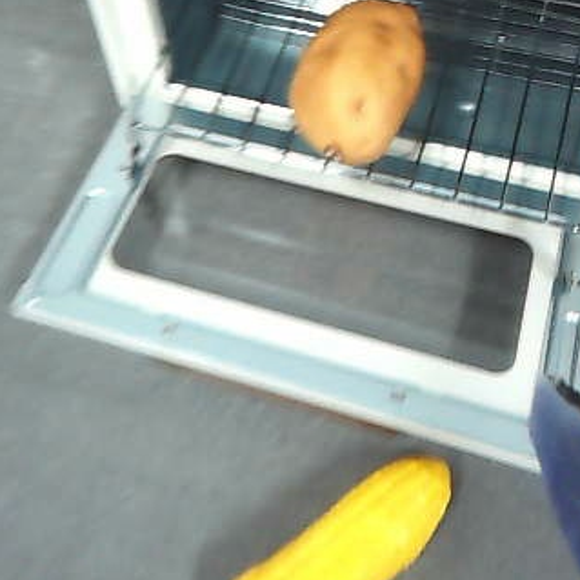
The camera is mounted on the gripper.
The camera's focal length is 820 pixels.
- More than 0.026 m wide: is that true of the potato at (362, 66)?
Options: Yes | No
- Yes
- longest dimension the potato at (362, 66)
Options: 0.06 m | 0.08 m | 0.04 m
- 0.08 m
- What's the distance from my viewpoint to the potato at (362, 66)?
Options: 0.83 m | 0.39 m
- 0.39 m
